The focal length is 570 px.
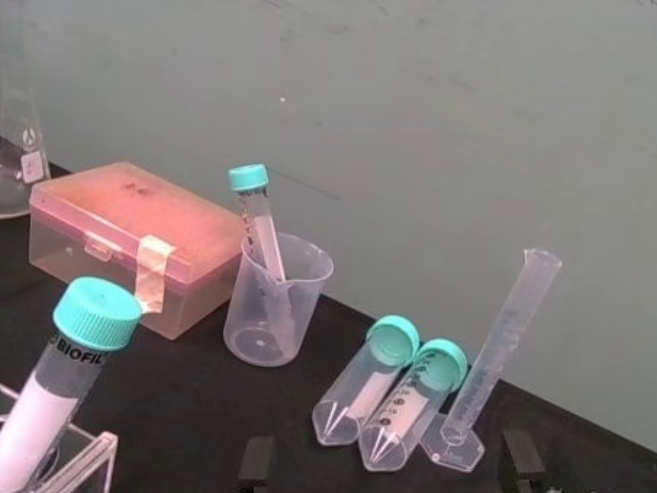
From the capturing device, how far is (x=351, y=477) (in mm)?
303

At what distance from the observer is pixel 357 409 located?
337mm

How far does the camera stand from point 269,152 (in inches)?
28.47

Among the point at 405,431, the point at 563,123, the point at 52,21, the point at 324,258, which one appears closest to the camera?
the point at 405,431

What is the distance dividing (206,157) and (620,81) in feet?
1.631

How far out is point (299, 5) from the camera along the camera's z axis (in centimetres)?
65.0

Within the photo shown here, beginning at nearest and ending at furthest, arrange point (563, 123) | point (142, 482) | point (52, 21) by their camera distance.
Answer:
1. point (142, 482)
2. point (563, 123)
3. point (52, 21)

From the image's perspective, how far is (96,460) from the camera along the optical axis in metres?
0.186

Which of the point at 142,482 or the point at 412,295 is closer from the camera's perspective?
the point at 142,482

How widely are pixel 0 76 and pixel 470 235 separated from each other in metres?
0.482

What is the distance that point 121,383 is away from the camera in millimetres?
316

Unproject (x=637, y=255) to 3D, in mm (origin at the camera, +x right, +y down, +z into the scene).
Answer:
(335, 10, 601)

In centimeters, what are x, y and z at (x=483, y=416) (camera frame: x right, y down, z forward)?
(10.5, 11.5, 37.9)

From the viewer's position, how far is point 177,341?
35.9 centimetres

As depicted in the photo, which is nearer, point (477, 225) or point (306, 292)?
point (306, 292)

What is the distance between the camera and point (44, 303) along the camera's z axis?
1.139 ft

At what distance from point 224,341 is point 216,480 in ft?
0.356

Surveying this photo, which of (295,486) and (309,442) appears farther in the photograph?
(309,442)

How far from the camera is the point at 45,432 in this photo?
174 mm

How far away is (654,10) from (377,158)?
316 mm

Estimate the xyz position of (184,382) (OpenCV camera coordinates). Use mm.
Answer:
(-82, 78, 331)

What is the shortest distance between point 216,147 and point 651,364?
590mm

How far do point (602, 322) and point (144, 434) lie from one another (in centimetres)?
53.5
